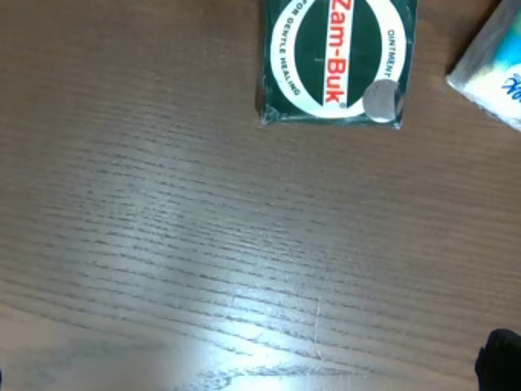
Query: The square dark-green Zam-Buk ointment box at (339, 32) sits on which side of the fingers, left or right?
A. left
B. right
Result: B.
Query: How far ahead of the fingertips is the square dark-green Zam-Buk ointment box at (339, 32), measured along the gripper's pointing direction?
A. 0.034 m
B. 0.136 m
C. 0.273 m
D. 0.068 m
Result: B.
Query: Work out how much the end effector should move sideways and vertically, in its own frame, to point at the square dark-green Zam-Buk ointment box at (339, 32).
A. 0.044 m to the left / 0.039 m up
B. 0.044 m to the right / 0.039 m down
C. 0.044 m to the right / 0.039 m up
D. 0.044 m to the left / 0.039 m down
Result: C.
